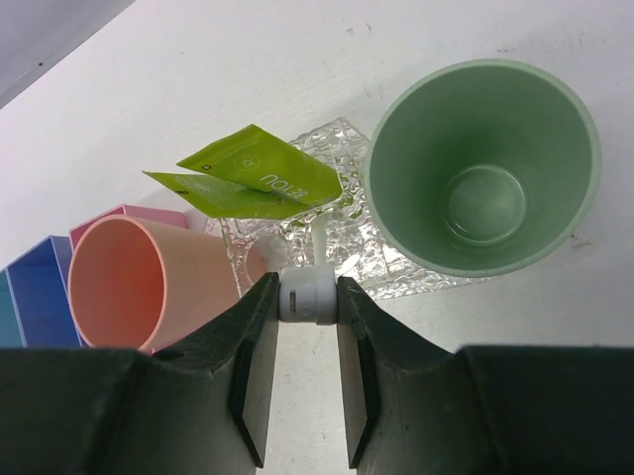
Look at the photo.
[INFO] lateral correction for the green cup at column 482, row 172: right 0.119 m
[INFO] measured fingertip distance to the orange cup at column 149, row 281: 0.195 m
